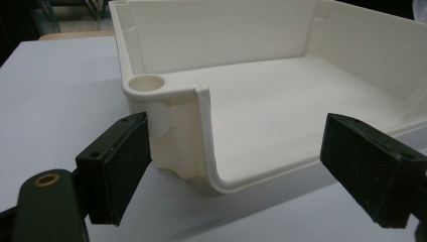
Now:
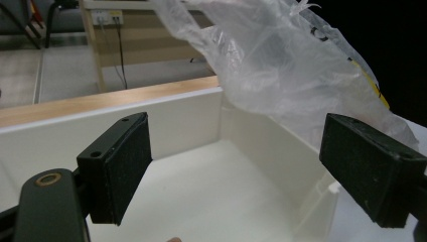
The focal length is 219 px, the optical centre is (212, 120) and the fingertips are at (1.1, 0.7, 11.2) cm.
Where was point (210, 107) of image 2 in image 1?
[300, 17]
